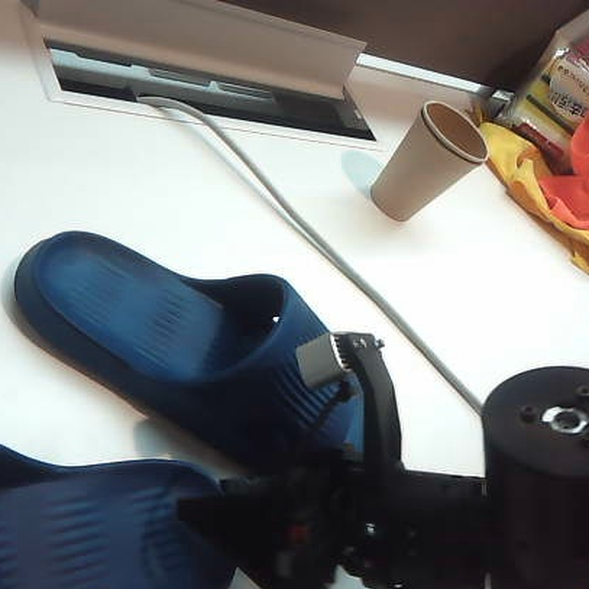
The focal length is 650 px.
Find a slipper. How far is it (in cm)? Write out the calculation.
Pixel: (198, 350)
Endpoints: (39, 244), (351, 421)
Apparent span = sqrt((351 - 39)**2 + (421 - 244)**2) = 359 px
Real span ~ 22.7 cm
Depth = focal length * real span / apparent span = 650 * 22.7 / 359 = 41.1 cm
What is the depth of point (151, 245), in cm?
49.4
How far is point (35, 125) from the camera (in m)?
0.506
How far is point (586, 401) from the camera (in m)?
0.260
